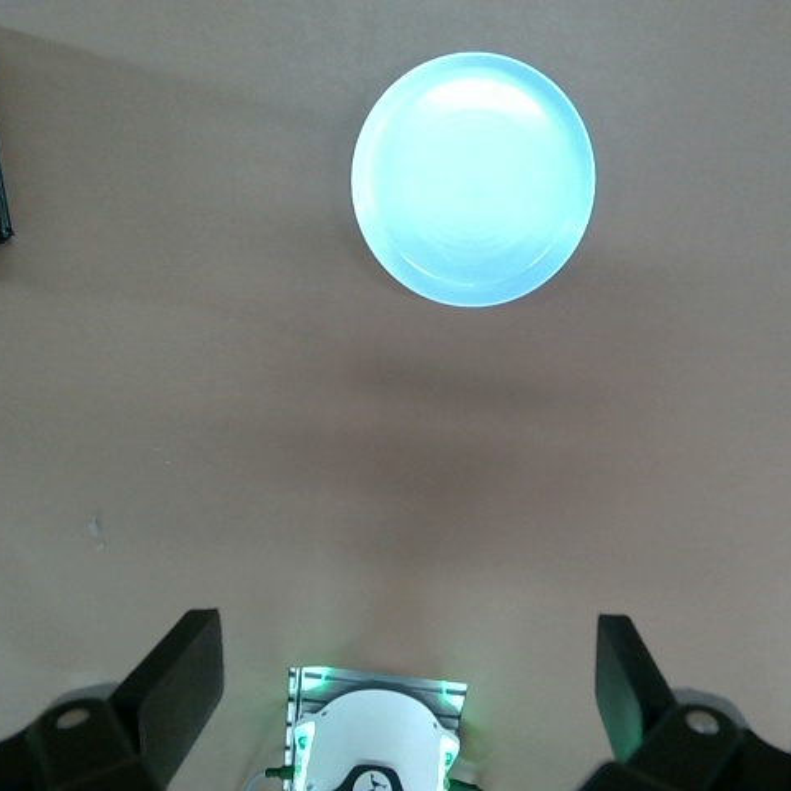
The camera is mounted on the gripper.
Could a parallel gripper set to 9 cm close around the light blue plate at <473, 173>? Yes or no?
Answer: no
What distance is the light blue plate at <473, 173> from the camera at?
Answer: roughly 49.5 cm
